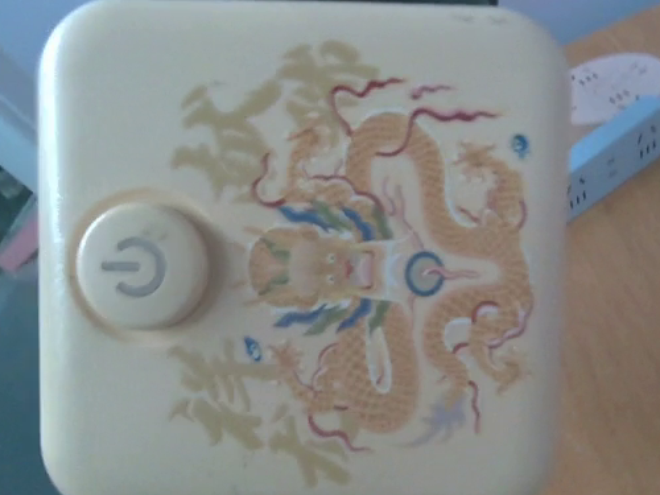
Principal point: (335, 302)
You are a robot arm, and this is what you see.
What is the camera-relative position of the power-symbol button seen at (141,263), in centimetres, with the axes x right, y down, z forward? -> (-2.0, -0.4, 5.4)
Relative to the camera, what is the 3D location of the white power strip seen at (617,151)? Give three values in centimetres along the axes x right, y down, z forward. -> (21.8, -11.7, 39.9)
